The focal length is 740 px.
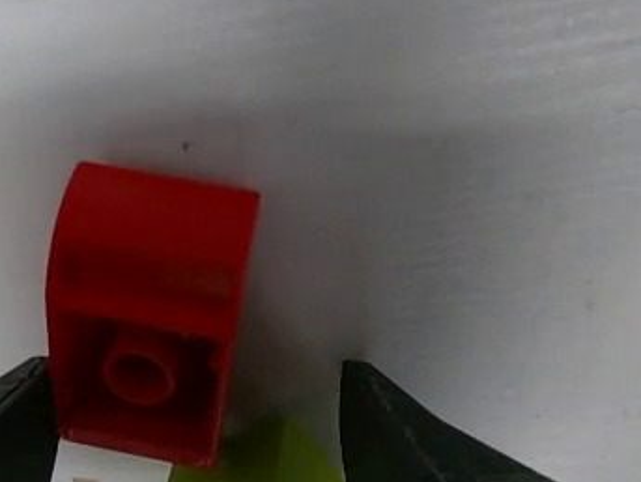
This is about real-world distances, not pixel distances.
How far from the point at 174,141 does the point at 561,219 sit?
0.066 m

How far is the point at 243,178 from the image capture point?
12.7 centimetres

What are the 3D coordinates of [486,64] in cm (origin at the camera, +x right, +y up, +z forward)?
(2.4, 2.6, 11.4)

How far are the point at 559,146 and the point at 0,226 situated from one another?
0.100 metres

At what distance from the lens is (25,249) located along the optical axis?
0.455 feet

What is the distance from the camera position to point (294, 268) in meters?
0.136

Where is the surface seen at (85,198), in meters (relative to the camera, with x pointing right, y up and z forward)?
(-0.038, 0.007, 0.114)

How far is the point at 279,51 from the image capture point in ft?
0.376

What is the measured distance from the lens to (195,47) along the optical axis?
0.115 metres

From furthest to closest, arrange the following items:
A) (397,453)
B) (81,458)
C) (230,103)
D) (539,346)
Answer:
(81,458)
(539,346)
(230,103)
(397,453)

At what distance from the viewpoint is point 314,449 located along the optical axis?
0.523 ft

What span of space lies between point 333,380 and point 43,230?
65 millimetres

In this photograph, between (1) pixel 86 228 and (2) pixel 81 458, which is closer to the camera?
(1) pixel 86 228

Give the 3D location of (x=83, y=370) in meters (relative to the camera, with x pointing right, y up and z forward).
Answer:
(-0.044, -0.024, 0.131)

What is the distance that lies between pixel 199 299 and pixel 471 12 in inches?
2.29

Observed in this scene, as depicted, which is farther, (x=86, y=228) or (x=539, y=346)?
(x=539, y=346)

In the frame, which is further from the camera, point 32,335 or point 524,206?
point 32,335

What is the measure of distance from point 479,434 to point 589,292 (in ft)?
0.134

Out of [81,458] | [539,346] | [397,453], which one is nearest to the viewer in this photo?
[397,453]

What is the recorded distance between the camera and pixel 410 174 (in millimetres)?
125

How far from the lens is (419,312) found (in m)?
0.140

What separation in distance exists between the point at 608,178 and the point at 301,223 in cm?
4.9

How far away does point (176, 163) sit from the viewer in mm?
126
